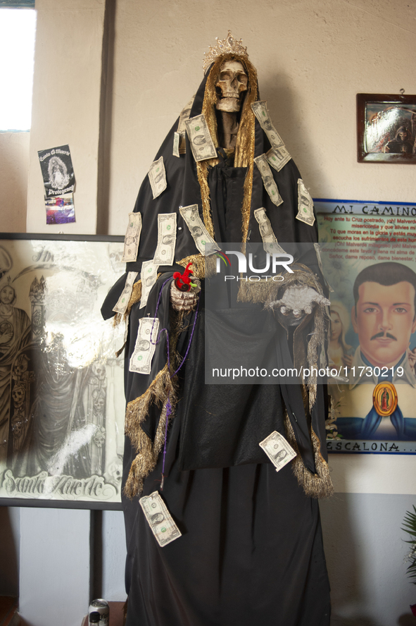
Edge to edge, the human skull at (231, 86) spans 9 cm.
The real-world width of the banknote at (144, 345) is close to 5 cm.
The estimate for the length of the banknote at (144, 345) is 15 cm.
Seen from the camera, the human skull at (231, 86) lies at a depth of 151 cm.
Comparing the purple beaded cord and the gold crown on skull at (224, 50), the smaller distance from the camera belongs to the purple beaded cord.
